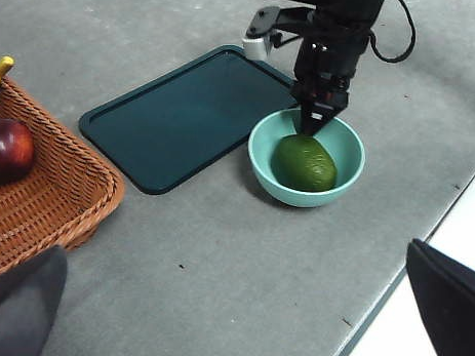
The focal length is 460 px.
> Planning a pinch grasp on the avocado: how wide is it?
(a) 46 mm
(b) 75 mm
(b) 75 mm
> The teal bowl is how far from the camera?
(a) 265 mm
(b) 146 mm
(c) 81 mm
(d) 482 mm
(d) 482 mm
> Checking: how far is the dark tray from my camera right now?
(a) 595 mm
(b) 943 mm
(a) 595 mm
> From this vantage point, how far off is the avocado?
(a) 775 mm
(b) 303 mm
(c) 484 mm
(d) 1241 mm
(c) 484 mm
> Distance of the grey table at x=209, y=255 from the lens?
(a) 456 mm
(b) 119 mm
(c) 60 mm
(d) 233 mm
(a) 456 mm
